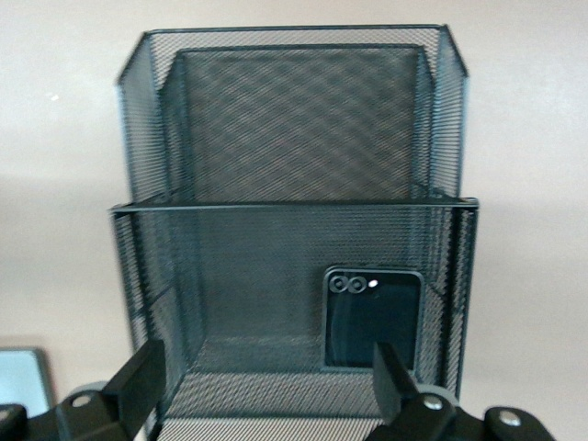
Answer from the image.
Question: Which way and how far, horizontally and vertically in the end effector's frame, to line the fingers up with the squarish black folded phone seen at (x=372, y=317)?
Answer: right 2.7 inches, down 0.9 inches

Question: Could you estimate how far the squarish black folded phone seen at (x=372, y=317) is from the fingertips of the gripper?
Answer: around 4.8 inches

